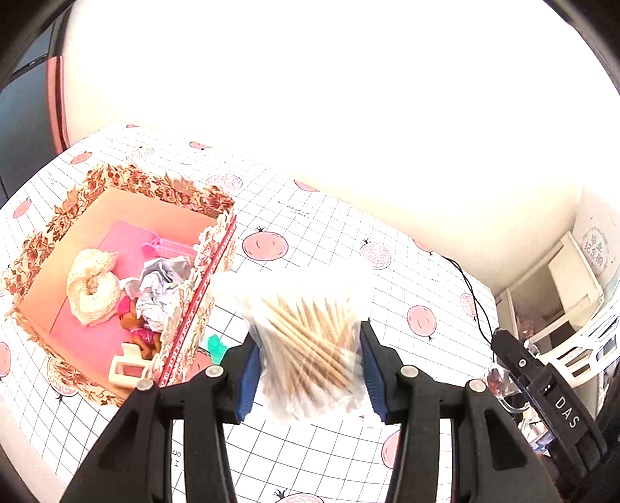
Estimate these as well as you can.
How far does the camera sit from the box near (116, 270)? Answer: 25.5cm
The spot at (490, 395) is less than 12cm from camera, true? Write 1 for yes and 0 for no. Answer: 1
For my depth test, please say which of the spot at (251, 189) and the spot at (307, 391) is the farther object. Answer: The spot at (251, 189)
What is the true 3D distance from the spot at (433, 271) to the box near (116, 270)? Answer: 57.5cm
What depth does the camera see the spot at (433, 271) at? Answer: 46.3cm
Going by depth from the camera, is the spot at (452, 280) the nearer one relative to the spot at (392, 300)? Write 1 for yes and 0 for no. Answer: 0
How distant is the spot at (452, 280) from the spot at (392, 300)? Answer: 20.8cm
